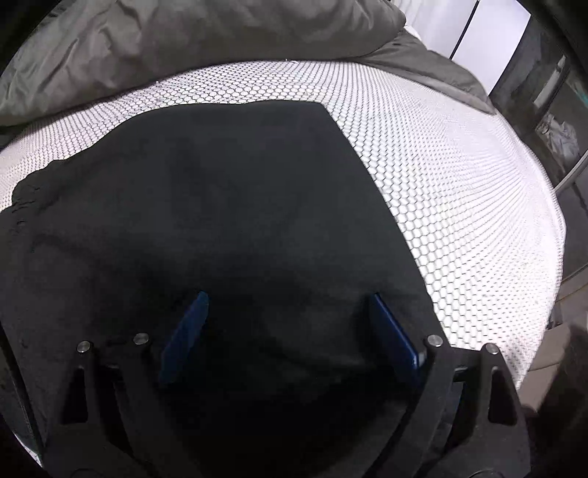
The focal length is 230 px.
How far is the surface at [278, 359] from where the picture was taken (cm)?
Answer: 11.6 centimeters
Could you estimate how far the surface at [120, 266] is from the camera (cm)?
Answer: 12.5 centimeters
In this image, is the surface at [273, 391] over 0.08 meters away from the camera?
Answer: Yep
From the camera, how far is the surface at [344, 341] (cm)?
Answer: 12.4 centimeters
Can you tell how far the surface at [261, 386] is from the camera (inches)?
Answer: 4.2 inches
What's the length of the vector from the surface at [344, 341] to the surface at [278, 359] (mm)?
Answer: 41 millimeters
